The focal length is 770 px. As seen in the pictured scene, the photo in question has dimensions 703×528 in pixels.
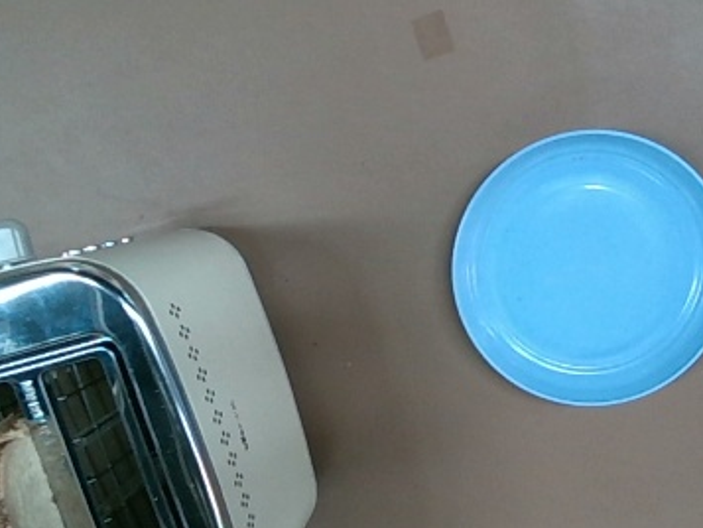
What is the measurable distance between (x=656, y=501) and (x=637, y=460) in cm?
3.8

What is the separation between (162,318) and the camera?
0.433 m

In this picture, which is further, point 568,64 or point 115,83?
point 115,83

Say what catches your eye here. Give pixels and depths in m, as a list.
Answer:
- toaster (235, 383): 0.493 m
- blue plate (593, 264): 0.538 m

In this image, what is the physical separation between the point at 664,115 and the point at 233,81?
31.4 cm

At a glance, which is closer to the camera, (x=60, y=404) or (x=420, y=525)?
(x=60, y=404)

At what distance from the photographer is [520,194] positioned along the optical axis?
1.765ft

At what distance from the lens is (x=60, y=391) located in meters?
0.447

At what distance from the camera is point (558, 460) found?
0.573 meters

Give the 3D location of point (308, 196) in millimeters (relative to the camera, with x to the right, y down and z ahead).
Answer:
(-31, -50, 579)

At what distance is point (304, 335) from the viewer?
595mm

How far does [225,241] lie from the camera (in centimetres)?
57.7

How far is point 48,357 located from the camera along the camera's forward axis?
42.9 cm

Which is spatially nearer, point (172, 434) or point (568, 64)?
point (172, 434)

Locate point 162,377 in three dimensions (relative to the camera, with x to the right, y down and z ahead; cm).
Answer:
(-9.9, 6.0, 42.3)

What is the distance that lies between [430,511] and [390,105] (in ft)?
1.033

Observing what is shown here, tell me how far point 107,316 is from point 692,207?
38.4 centimetres

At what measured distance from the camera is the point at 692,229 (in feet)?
1.696
